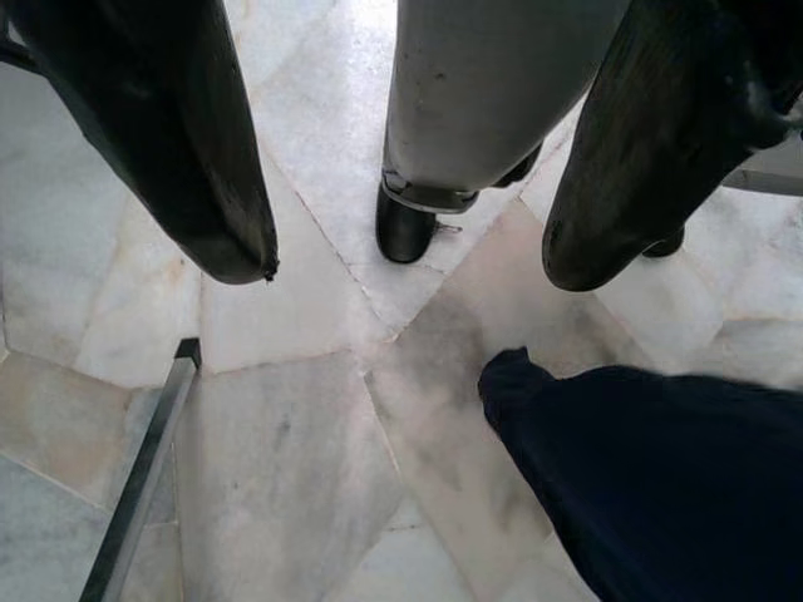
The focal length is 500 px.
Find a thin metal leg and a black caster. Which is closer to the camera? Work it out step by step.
Thin metal leg: pixel (107, 577), depth ~ 36.9 cm
Black caster: pixel (405, 231), depth ~ 57.7 cm
Compare the depths: 36.9 < 57.7
Closer to the camera: thin metal leg
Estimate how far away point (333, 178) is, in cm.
61.4
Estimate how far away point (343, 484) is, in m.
0.615
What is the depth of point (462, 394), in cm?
61.9
